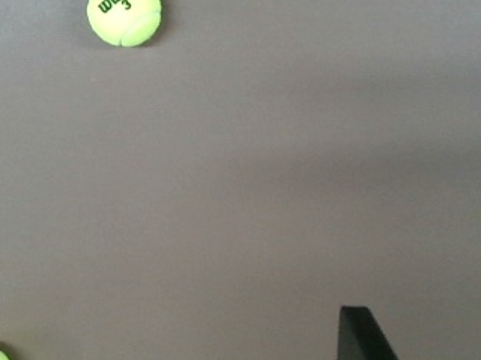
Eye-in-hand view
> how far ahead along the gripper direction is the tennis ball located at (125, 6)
373 mm in the pointing direction.
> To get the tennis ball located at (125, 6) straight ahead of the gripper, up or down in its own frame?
The gripper should go up.
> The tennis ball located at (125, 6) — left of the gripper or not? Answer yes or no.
yes
